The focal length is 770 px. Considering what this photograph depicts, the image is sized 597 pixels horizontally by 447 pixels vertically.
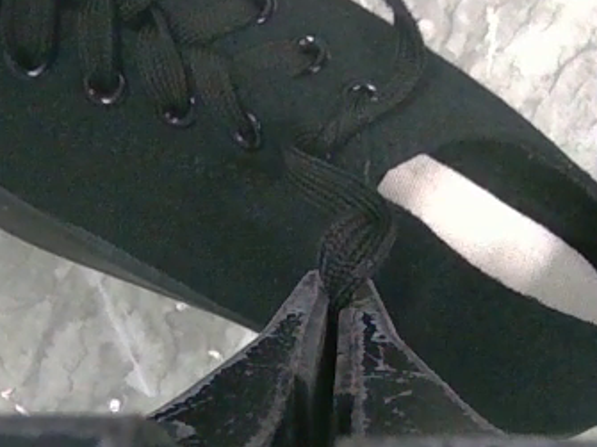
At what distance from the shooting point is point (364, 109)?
171mm

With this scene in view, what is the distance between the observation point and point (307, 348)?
0.106 meters

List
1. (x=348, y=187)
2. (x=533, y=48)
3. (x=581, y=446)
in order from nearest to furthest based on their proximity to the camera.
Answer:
(x=581, y=446)
(x=348, y=187)
(x=533, y=48)

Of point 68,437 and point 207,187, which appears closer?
point 68,437

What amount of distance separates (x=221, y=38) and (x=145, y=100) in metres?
0.022

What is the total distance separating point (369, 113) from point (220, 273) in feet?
0.160

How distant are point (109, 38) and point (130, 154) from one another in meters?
0.025

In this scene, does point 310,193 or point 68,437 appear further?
point 310,193

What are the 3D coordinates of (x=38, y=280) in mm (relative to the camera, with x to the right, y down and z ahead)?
(-63, 14, 196)

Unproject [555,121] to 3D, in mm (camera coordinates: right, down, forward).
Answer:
(82, -33, 239)

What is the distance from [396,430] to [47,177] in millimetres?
115

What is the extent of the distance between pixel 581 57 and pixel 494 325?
118mm

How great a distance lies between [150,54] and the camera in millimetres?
169

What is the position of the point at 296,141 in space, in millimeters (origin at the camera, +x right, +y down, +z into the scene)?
(0, -18, 170)

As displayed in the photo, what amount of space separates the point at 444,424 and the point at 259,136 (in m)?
0.101

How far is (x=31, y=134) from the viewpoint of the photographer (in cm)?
16.8

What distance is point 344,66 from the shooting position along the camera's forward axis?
0.569 feet

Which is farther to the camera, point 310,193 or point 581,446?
point 310,193

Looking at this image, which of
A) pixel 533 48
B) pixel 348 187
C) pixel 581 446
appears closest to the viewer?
pixel 581 446

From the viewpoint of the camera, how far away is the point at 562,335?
17.2 centimetres

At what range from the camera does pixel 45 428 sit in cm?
3.7

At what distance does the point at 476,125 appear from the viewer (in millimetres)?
176

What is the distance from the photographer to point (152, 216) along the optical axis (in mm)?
172
